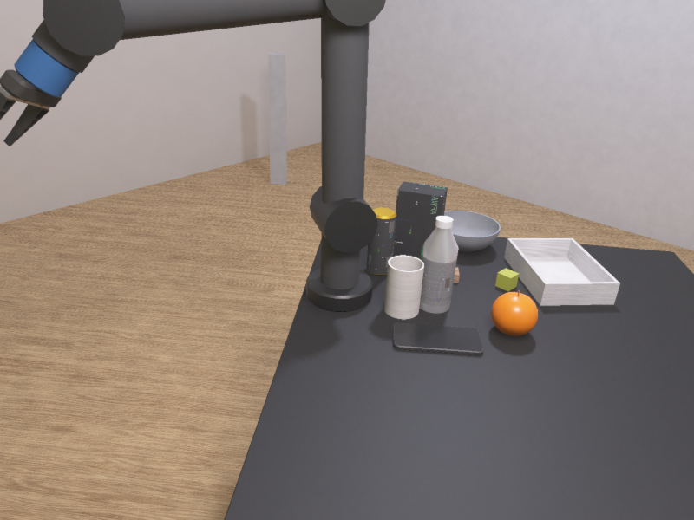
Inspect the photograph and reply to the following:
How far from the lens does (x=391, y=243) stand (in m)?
1.173

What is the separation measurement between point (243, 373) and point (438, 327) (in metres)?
1.075

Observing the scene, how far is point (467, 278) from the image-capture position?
1.206 m

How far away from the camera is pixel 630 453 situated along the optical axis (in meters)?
0.781

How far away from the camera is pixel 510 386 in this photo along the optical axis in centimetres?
89.5

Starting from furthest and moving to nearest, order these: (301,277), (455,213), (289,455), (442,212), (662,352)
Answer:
(301,277), (455,213), (442,212), (662,352), (289,455)

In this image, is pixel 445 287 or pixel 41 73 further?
pixel 445 287

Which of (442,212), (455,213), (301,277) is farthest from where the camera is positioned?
(301,277)

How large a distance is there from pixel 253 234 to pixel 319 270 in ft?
6.052

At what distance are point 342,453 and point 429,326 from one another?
0.336 meters

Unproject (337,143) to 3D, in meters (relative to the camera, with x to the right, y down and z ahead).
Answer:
(-0.016, -0.191, 0.946)

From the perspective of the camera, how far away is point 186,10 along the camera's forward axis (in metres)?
0.790

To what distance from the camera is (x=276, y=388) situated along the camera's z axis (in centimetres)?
86.6

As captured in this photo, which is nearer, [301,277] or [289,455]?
[289,455]

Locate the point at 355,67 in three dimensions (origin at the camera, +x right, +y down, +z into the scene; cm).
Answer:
(1.3, -29.9, 89.3)

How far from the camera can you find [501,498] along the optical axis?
27.70 inches

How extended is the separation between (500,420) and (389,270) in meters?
0.327

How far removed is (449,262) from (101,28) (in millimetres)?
654

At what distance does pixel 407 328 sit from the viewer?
1012 mm

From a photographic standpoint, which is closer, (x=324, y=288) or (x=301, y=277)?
(x=324, y=288)

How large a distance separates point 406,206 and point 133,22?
63.1 cm

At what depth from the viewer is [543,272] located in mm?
1240

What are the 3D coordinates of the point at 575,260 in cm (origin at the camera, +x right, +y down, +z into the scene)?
(50.5, 0.1, 127.3)
